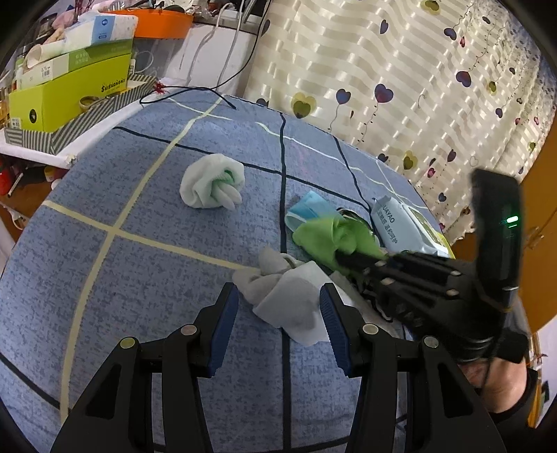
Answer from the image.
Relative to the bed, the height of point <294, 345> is 0 centimeters.
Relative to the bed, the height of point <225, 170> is 4 centimeters.
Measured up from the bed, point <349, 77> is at 18 centimeters.
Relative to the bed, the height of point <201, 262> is 0 centimeters.
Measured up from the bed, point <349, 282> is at 3 centimeters.
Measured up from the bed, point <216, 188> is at 3 centimeters.
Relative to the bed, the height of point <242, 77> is 5 centimeters.
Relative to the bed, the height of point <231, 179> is 4 centimeters.
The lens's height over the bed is 16 centimeters.
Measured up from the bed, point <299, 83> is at 9 centimeters.
